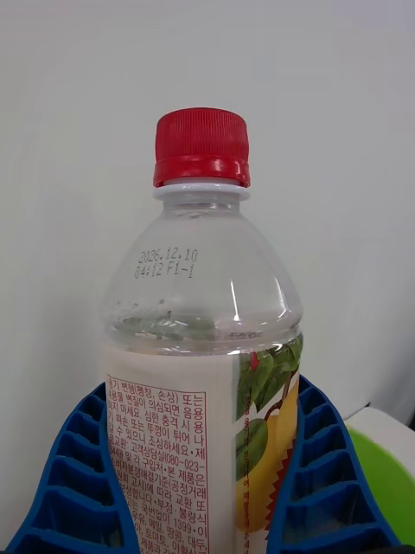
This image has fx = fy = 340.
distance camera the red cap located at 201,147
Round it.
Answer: Roughly 11 centimetres from the viewpoint.
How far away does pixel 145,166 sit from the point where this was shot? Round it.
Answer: Maybe 24 centimetres.
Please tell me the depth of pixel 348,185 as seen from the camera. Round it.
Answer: It's 43 centimetres away.
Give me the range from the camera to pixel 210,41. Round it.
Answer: The camera is 24 centimetres from pixel 210,41.
